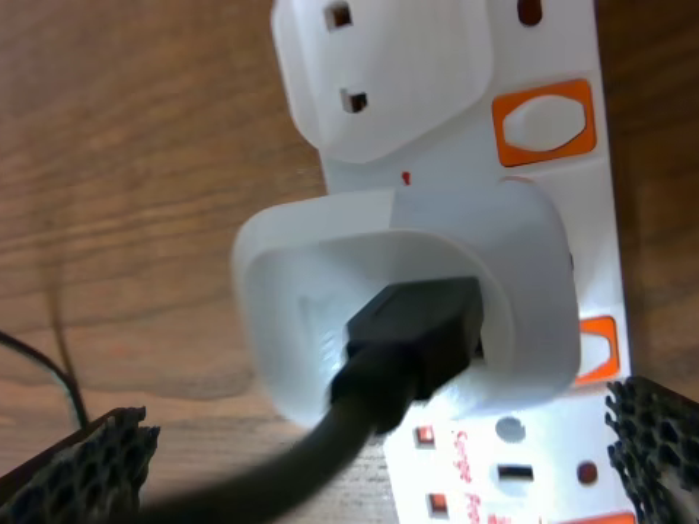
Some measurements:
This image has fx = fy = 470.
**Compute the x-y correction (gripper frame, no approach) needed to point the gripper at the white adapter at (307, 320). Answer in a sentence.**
It's 1.0 cm to the left and 2.1 cm up.

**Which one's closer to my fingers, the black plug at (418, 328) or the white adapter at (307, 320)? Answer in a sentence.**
It would be the white adapter.

